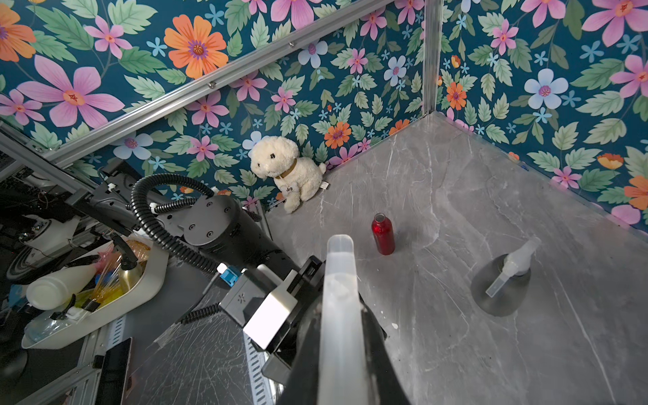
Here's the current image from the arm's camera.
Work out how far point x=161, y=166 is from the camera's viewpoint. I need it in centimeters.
Approx. 61.0 cm.
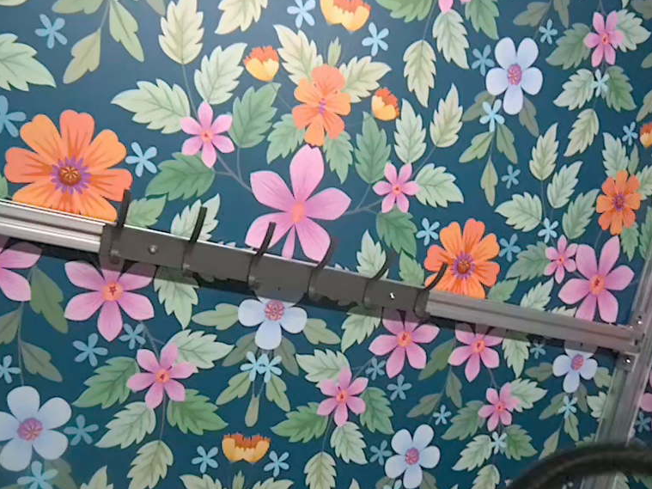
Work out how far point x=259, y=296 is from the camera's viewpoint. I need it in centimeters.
Approx. 69.2 cm.
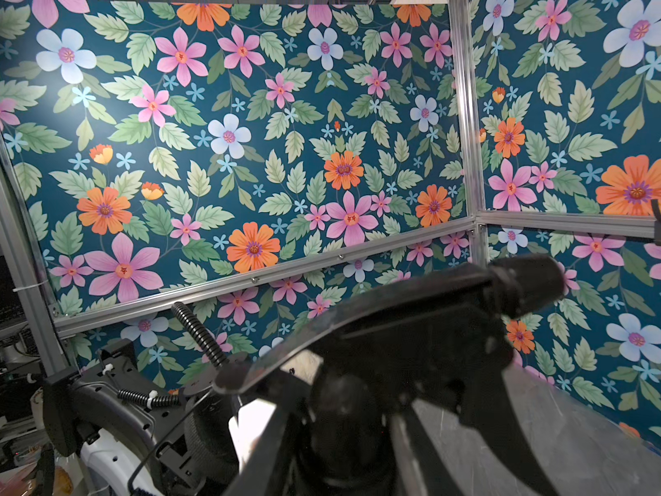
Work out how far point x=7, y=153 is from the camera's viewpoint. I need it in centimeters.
Approx. 50.3 cm.
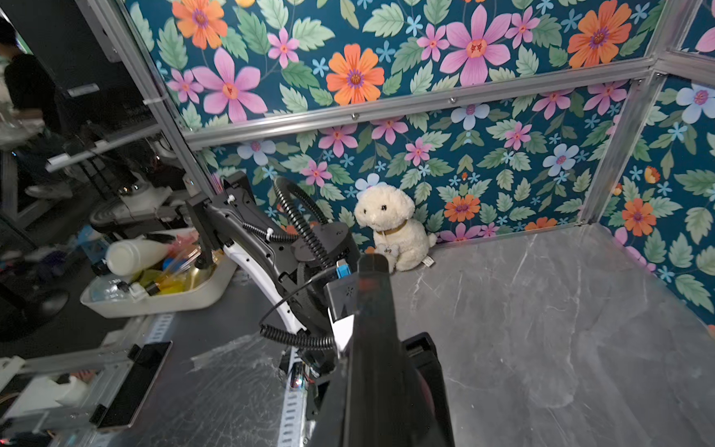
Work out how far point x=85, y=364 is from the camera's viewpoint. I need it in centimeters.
Approx. 67.7 cm.
